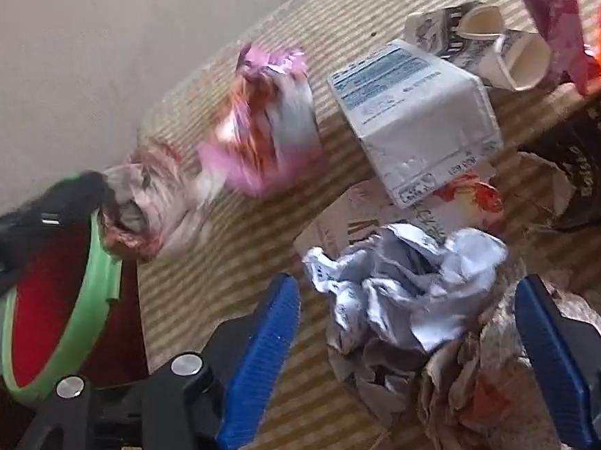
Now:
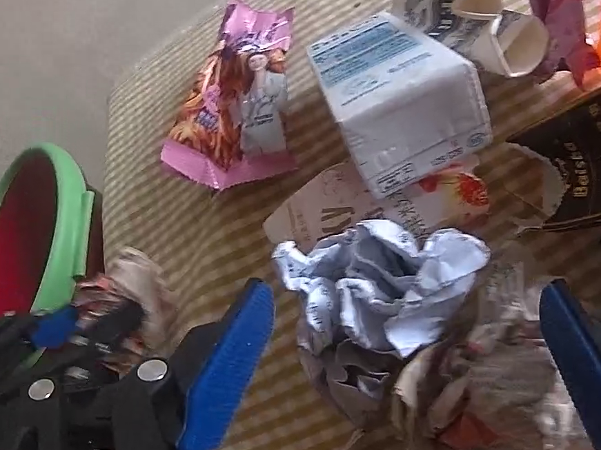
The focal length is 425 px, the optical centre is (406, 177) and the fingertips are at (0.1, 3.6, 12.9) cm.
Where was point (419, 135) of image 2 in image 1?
[435, 147]
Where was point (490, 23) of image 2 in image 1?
[494, 42]
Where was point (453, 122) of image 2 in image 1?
[465, 132]
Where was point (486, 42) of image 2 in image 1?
[491, 60]
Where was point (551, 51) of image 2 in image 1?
[554, 64]
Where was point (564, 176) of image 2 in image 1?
[571, 178]
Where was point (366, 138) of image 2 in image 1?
[386, 152]
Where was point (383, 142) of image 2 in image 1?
[402, 154]
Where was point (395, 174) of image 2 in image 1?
[416, 185]
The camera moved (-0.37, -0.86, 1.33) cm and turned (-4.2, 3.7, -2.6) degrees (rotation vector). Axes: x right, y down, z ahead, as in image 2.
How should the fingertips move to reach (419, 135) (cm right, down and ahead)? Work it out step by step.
In image 1: (435, 147)
Lens distortion: small
Corrected for the turn = (435, 147) rotated by (4.2, -3.7, 2.6) degrees = (410, 116)
Shift in y = 116 - 135 = -19 px
Pixels from centre = 116 - 177 = -61 px
Depth = (focal length · move down - pixels from centre · move ahead) / shift = (425 · (-0.86) - (-61) · 1.33) / (-19) = (-365.5 - (-81.13)) / (-19) = -284.37 / (-19) = 15.0 cm
Right of the camera = (x - centre x) · depth / focal length = (419 - 406) · 15.0 / 425 = 0.5 cm
Down from the camera = (y - centre y) · depth / focal length = (135 - 177) · 15.0 / 425 = -1.5 cm
Offset = (right, down, depth) - fingertips = (0.5, -1.5, 15.0) - (0.1, 3.6, 12.9) = (0.4, -5.1, 2.1) cm
Between the fingers? no
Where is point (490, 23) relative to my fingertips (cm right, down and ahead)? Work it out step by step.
In image 1: (494, 42)
Lens distortion: too large to triangulate
Depth ≈ 17.3 cm
Right of the camera ≈ 3.6 cm
Down from the camera ≈ -6.7 cm
Offset = (right, down, depth) - fingertips = (3.6, -6.7, 17.3) - (0.1, 3.6, 12.9) = (3.5, -10.3, 4.4) cm
Between the fingers? no
